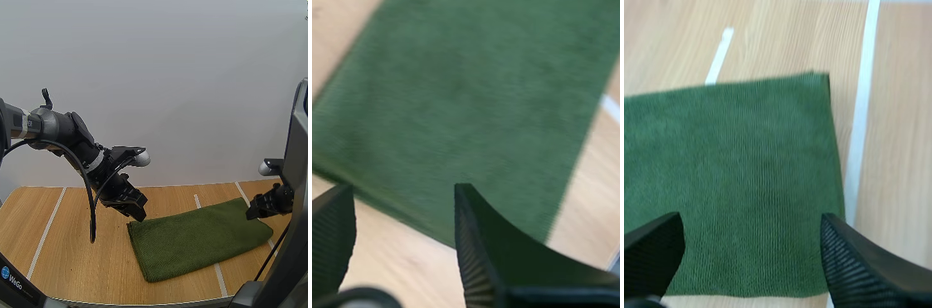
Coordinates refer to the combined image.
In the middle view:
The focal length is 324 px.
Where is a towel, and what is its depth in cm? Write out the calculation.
Position in the image: (499, 78)
Opposite edges: (378, 7), (599, 98)
Apparent size = √((599 − 378)² + (98 − 7)²) = 239 px
True size ≈ 20.0 cm
Distance from the camera = focal length × true size / apparent size = 324 × 20.0 / 239 = 27.1 cm
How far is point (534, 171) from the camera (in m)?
0.25
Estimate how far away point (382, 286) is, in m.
0.21
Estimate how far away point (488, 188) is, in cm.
24.2
